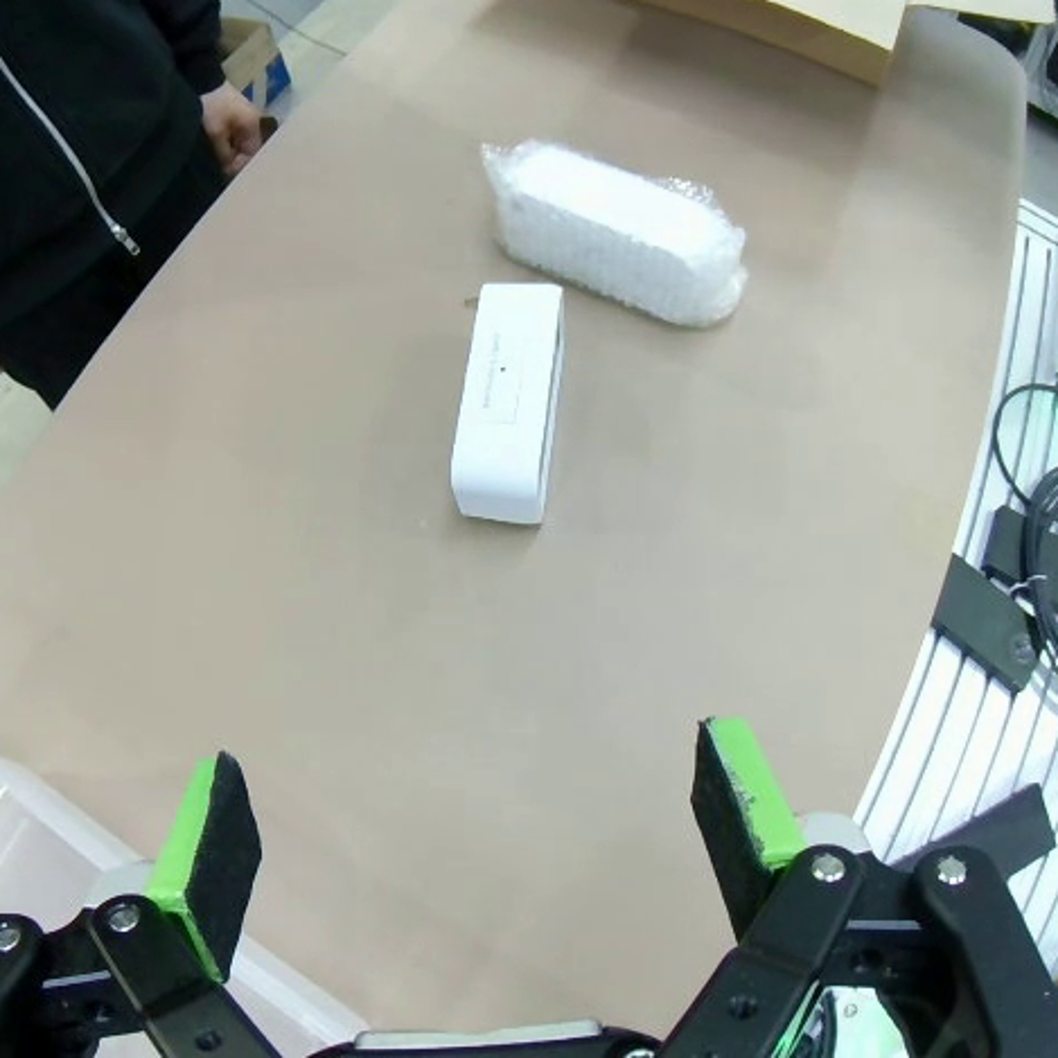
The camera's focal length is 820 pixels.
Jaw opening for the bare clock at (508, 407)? Approximately 2.0 inches
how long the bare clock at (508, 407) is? Approximately 5.5 inches
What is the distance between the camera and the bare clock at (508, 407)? Approximately 17.2 inches
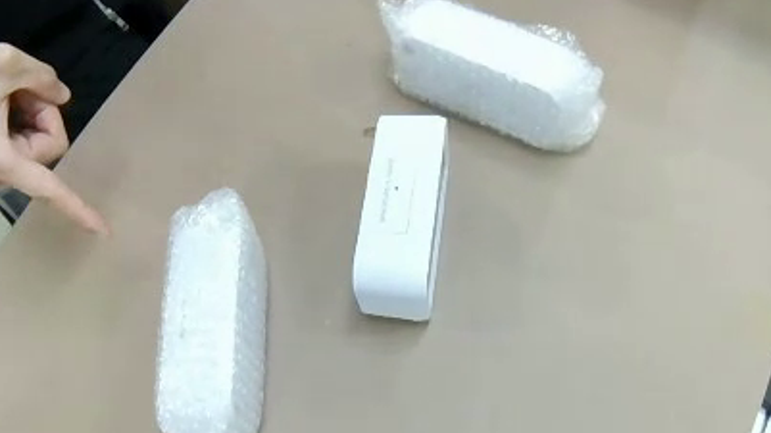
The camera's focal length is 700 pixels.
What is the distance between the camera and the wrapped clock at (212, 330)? Approximately 16.4 inches
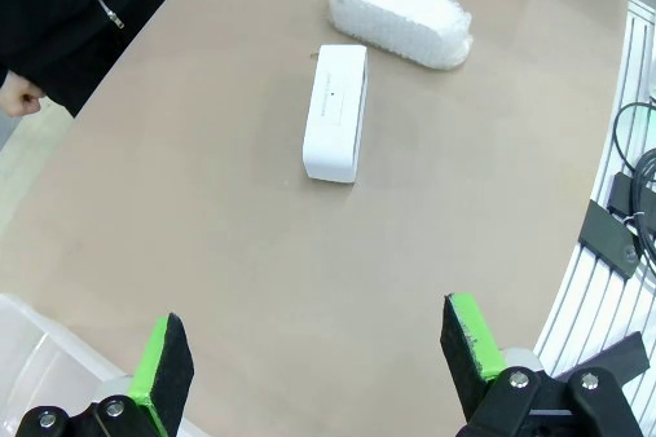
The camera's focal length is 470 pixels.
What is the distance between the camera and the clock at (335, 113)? Approximately 17.2 inches
